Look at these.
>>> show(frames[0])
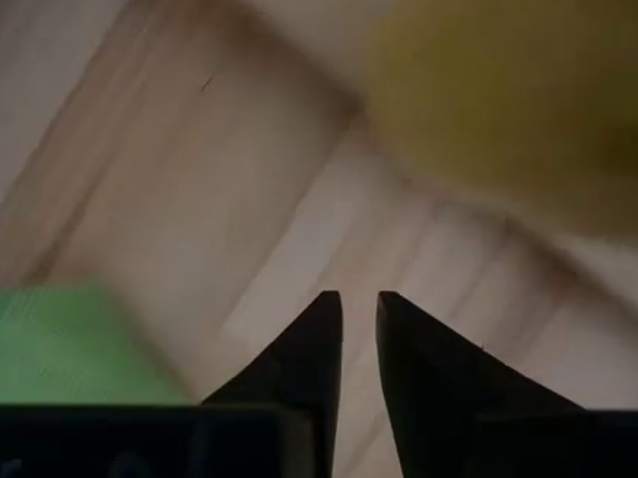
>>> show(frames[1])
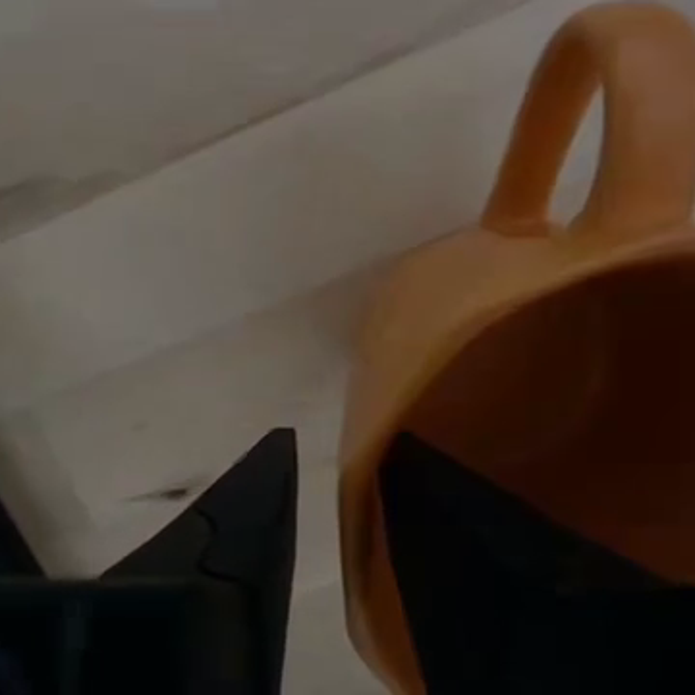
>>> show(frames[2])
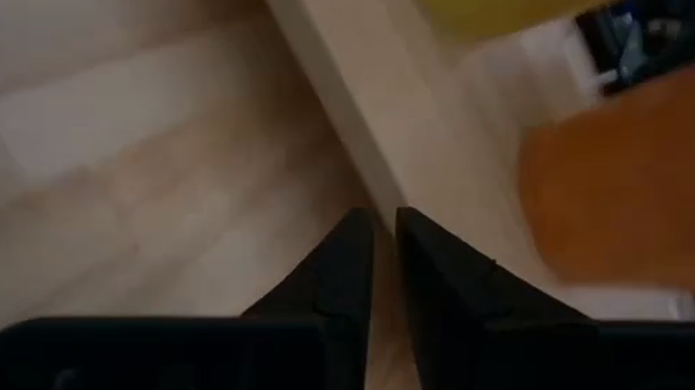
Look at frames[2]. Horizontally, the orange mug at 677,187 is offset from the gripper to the right.
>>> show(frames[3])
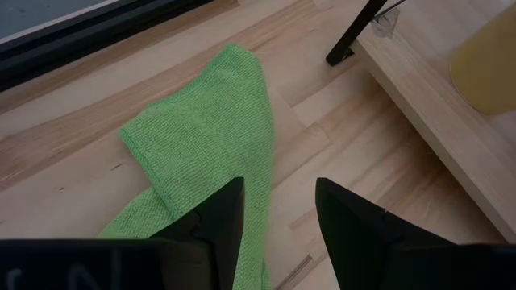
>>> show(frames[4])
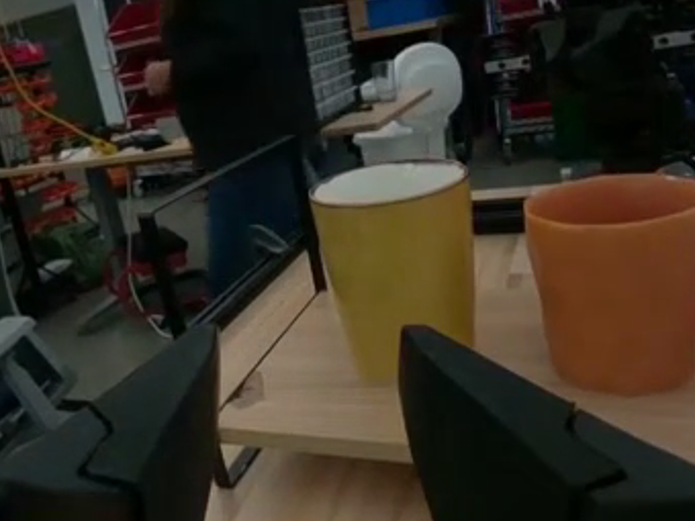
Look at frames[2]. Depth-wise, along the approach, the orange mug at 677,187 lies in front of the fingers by 0.033 metres.
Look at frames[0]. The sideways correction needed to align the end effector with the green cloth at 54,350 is 0.095 metres to the left.
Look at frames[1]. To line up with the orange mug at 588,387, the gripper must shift right.
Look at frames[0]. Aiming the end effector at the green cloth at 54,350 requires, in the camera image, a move down.
